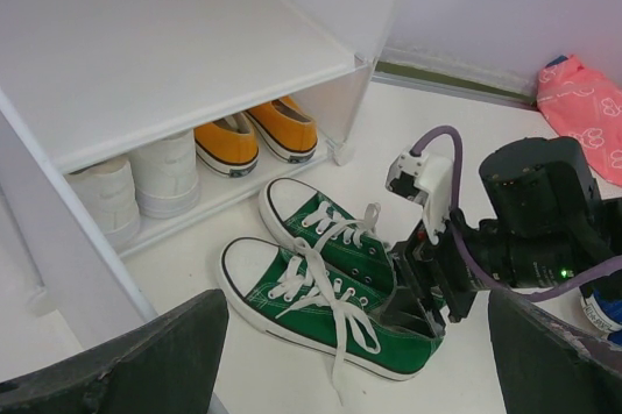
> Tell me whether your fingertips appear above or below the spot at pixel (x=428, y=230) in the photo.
below
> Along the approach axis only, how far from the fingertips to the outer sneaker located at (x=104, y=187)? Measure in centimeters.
21.4
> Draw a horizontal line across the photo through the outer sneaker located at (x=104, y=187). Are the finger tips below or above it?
below
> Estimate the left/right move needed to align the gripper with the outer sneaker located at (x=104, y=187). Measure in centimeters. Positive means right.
-22.5
